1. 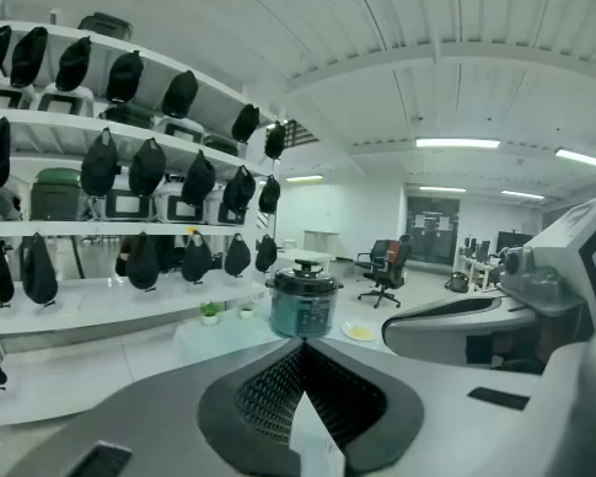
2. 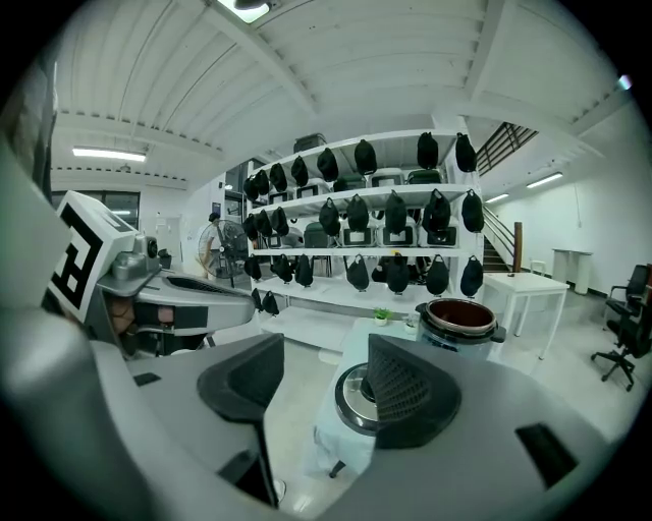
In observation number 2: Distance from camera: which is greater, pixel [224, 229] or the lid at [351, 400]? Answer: pixel [224, 229]
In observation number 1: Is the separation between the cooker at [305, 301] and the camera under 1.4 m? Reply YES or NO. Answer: YES
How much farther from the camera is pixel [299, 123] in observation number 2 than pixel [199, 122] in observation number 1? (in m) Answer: 0.34 m
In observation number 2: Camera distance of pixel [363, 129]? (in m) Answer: 1.64 m
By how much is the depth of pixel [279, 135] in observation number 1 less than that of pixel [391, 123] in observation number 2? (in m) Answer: 0.26 m
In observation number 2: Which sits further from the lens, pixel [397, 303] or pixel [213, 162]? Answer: pixel [213, 162]
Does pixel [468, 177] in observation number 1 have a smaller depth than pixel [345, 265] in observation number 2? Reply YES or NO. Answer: NO
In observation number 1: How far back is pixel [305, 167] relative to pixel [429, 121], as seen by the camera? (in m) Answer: 2.90 m
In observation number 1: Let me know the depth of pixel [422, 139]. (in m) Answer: 2.13 m
